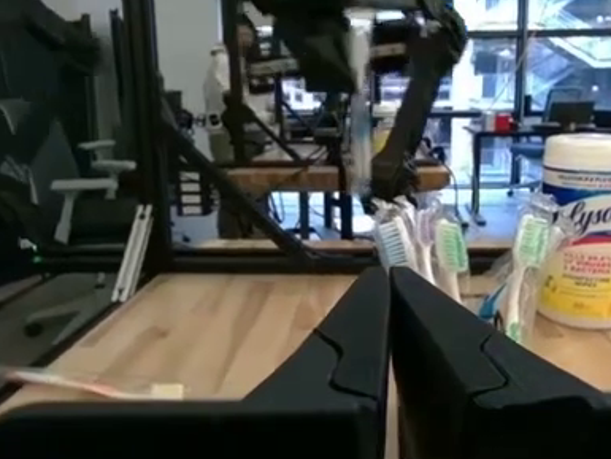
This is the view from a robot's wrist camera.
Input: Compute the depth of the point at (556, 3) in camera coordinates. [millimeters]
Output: Approx. 4214 mm.
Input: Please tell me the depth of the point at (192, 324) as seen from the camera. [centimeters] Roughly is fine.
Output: Approx. 63 cm.
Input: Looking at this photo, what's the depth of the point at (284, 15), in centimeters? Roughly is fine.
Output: Approx. 51 cm.
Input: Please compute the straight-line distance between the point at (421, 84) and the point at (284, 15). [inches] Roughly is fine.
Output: Approx. 9 in.
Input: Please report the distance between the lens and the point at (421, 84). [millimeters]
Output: Approx. 669 mm.
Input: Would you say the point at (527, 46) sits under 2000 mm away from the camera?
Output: No.
